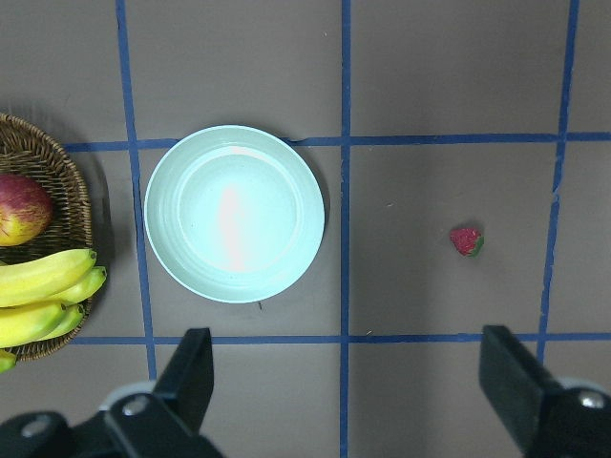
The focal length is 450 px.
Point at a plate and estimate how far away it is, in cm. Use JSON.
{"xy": [234, 210], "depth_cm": 50.6}
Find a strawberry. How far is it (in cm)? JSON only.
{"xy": [468, 239], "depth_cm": 49.0}
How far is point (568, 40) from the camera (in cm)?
47.2
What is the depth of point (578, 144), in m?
0.494
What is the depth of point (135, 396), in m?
0.102
